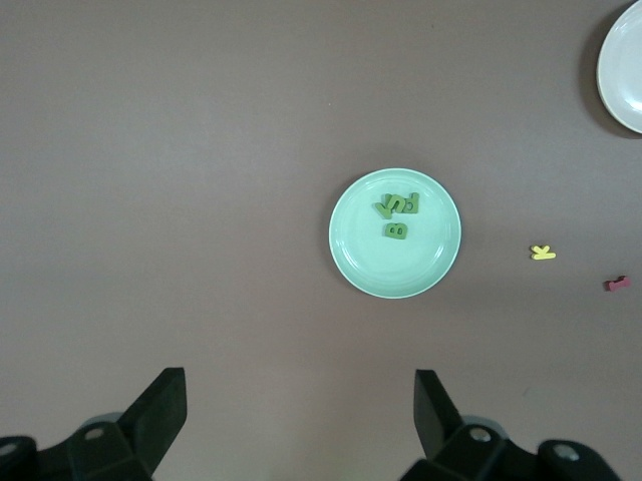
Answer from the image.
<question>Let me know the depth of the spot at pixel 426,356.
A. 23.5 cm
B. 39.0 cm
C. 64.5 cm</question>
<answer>C. 64.5 cm</answer>
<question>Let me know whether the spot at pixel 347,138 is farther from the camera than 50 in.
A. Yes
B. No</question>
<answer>B. No</answer>
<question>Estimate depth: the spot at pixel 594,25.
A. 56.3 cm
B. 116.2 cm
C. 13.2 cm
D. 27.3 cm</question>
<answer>A. 56.3 cm</answer>
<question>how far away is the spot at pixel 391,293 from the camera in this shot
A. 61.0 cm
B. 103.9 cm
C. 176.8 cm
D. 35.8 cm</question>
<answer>A. 61.0 cm</answer>
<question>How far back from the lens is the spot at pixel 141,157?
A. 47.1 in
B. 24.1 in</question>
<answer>B. 24.1 in</answer>
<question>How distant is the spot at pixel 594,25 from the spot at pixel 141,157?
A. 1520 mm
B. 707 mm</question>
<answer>B. 707 mm</answer>
